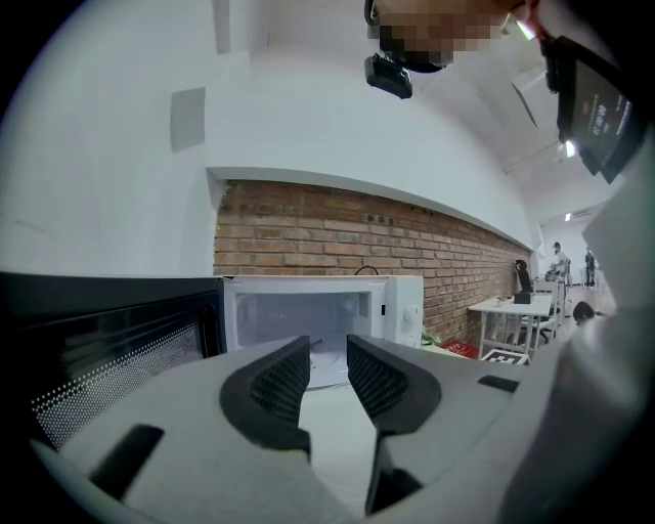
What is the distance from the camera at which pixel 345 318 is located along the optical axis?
0.464 meters

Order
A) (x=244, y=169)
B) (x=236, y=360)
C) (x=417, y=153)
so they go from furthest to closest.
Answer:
1. (x=417, y=153)
2. (x=244, y=169)
3. (x=236, y=360)

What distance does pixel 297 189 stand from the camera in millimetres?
689

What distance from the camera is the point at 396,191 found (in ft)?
2.268

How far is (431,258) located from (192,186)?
1.232 meters

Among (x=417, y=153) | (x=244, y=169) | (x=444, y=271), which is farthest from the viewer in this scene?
(x=444, y=271)

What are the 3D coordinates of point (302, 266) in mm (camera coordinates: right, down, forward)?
(-112, 25, 655)

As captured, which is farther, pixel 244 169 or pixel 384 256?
pixel 384 256

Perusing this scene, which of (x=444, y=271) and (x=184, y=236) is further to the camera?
(x=444, y=271)

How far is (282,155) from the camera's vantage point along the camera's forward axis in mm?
525

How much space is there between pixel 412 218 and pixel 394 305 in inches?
30.26

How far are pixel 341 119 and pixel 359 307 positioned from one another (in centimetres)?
86.9

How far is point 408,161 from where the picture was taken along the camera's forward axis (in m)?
0.703

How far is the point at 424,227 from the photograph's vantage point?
88.9cm

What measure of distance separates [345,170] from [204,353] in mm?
721

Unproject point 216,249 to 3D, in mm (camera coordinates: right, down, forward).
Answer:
(-468, -48, 562)

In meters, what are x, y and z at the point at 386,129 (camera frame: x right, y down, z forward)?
(0.328, -0.748, 0.691)

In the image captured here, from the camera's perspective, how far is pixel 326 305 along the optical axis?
0.568 m

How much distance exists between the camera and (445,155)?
0.836 m

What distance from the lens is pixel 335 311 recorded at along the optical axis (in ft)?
1.861

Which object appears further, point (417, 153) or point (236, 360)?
point (417, 153)

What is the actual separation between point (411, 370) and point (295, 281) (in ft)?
0.816

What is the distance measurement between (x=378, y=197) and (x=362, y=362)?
2.878ft
